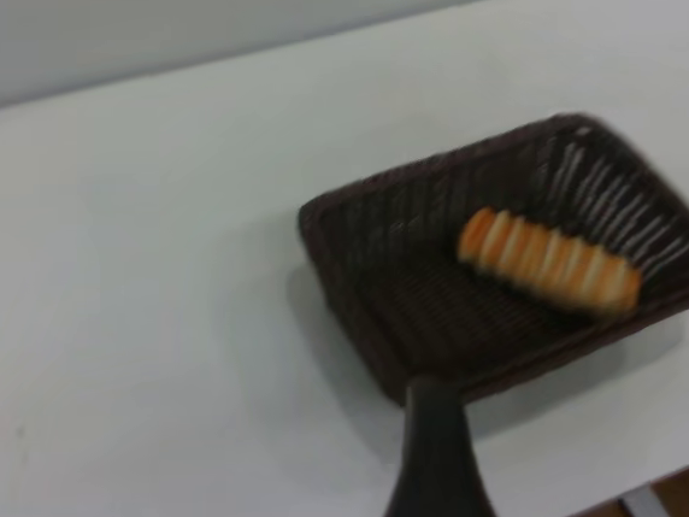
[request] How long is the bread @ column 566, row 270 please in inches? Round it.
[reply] That's around 6 inches.
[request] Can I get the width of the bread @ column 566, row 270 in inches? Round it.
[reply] Probably around 2 inches.
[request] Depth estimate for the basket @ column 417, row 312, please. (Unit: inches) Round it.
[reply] It's 24 inches away.
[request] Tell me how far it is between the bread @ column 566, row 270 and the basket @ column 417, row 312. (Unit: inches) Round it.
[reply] approx 5 inches
